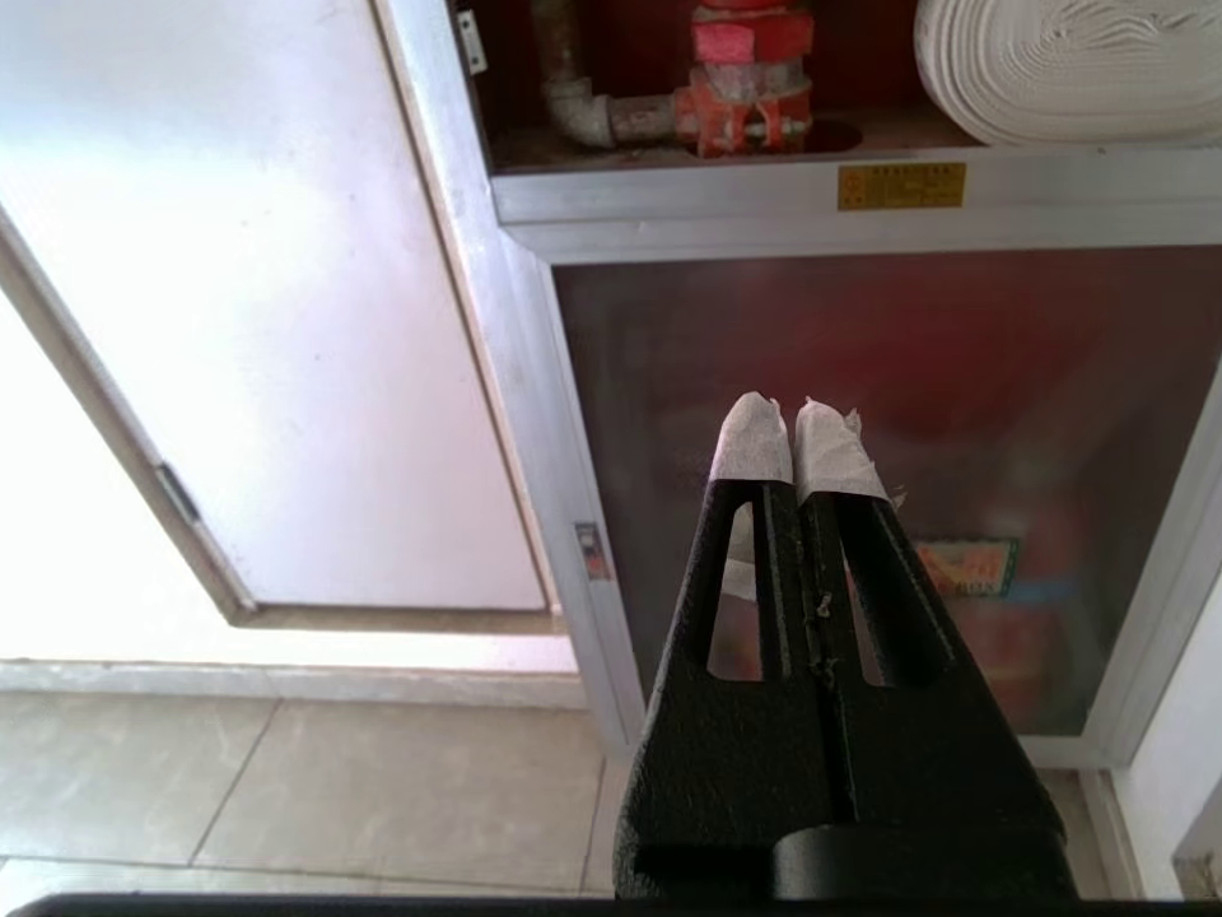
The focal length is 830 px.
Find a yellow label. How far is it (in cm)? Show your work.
Location: (903, 186)
Endpoints: (840, 188), (964, 184)
Span in the image = sqrt((964 - 840)^2 + (188 - 184)^2) = 124 px
Actual span ≈ 9.2 cm
Distance from the camera = focal length * actual span / span in the image = 830 * 9.2 / 124 = 61.6 cm
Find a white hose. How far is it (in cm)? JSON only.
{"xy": [1050, 71], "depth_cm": 59.5}
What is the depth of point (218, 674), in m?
1.425
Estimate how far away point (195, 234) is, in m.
0.937
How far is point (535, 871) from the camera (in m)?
1.204
